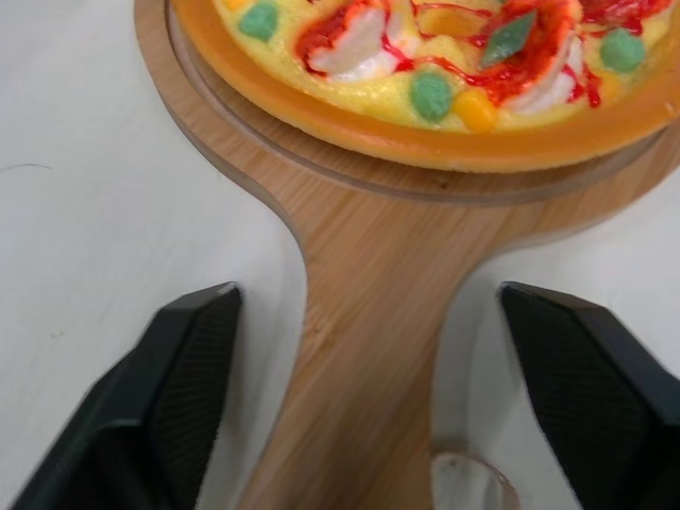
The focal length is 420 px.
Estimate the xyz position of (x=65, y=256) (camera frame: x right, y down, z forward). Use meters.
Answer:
(-0.073, 0.000, 0.109)

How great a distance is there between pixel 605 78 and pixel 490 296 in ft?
0.23

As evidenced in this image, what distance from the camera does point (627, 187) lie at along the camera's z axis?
0.364 ft

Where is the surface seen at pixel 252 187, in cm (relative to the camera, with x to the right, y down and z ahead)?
(-2.4, -1.8, 11.1)

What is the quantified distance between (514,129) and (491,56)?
21 mm

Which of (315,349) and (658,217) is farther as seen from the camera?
(658,217)

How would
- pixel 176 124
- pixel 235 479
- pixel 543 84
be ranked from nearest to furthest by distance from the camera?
pixel 235 479, pixel 543 84, pixel 176 124

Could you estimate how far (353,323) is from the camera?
0.306 ft

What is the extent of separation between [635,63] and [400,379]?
10.8cm

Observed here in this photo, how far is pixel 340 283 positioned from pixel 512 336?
0.135 feet

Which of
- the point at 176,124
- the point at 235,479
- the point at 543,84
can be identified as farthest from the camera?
the point at 176,124

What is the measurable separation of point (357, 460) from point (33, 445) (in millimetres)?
70

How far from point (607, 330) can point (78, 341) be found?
11.3 centimetres

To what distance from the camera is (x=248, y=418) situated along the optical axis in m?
0.09

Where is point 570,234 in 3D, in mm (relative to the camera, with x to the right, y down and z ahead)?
(59, -6, 107)

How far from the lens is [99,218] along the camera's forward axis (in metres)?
0.12

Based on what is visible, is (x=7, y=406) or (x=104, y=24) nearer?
(x=7, y=406)

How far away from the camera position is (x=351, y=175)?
104 mm

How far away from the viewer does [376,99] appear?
11.0 centimetres

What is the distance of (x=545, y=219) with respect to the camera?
10.5 cm

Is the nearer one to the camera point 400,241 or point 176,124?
point 400,241

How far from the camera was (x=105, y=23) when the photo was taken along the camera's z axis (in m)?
0.14

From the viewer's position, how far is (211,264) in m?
0.10
